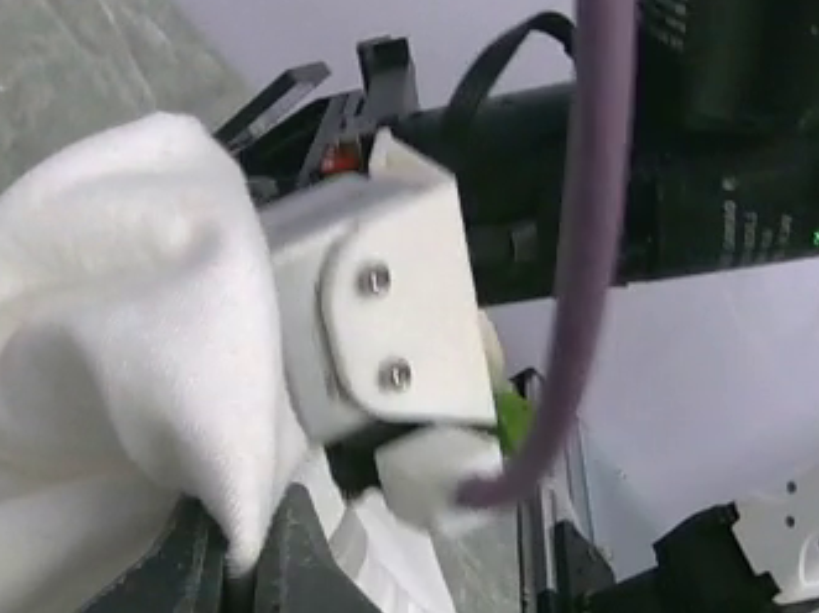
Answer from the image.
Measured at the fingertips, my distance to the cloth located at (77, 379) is 34 millimetres.
